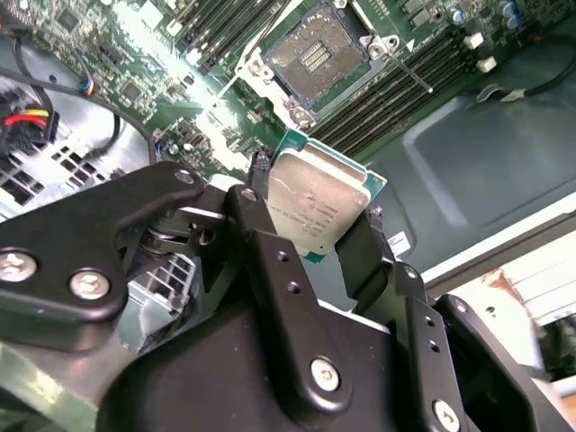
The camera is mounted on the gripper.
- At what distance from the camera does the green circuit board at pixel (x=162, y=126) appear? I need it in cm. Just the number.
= 28.6
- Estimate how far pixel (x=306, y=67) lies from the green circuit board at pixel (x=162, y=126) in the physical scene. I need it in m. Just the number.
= 0.123
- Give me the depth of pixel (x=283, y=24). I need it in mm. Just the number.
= 241
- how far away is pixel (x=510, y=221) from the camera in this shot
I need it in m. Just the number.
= 0.171
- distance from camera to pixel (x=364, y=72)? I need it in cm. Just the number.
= 25.9
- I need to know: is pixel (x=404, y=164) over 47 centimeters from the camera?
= no
